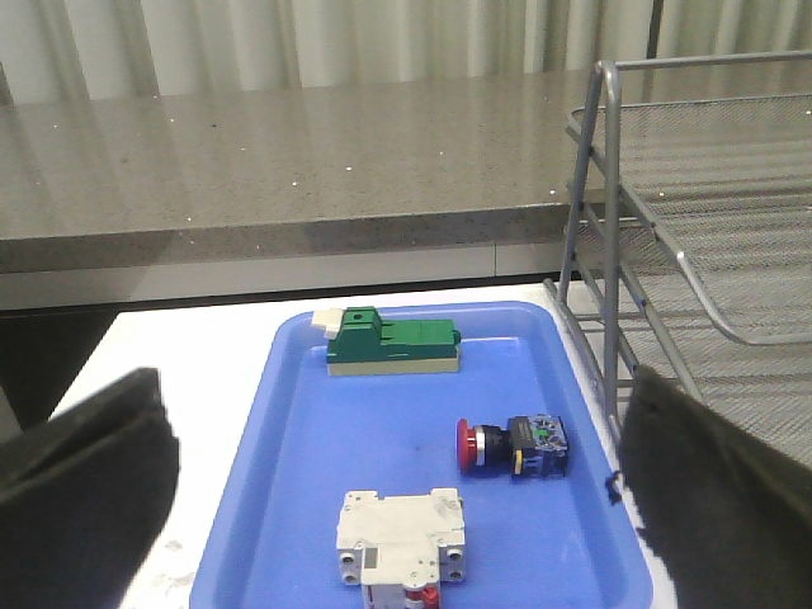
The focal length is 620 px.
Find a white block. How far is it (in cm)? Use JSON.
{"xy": [400, 539], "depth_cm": 36.6}
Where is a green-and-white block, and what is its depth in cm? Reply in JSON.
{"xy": [392, 345], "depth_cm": 54.3}
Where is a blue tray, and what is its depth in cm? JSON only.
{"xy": [317, 470], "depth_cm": 46.3}
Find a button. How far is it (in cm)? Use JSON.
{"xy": [513, 445], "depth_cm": 43.5}
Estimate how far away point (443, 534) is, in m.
0.367
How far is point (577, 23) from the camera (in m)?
1.164
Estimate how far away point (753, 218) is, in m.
0.445
